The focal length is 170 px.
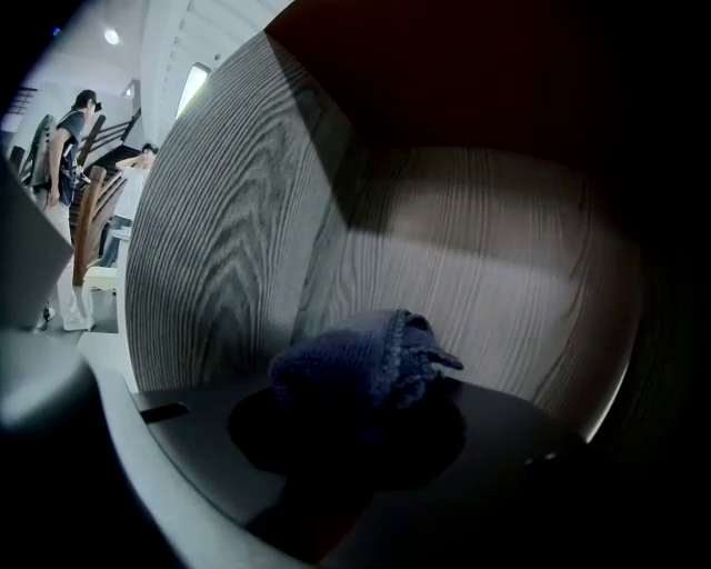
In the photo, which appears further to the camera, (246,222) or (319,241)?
(319,241)

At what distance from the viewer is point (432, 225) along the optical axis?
0.112 metres

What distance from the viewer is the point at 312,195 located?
0.106 metres

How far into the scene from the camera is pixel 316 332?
14.4cm

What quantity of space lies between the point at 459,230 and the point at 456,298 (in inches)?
1.84

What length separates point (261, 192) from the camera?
77 millimetres

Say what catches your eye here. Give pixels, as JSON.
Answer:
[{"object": "cloth", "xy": [362, 356]}]

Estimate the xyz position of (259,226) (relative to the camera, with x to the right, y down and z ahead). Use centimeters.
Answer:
(-5.0, -2.9, 8.2)

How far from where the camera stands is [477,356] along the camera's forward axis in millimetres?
90

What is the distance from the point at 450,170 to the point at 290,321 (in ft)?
0.549

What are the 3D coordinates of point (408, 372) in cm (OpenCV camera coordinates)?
(2.6, 4.5, 7.2)

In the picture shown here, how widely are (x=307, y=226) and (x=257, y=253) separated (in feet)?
0.129

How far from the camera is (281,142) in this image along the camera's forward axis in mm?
75

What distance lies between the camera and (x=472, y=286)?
0.096 m

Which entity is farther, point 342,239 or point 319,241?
point 342,239

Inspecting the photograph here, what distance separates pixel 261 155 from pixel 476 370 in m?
0.181

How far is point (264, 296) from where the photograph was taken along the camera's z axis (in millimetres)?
95

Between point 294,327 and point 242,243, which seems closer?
point 242,243
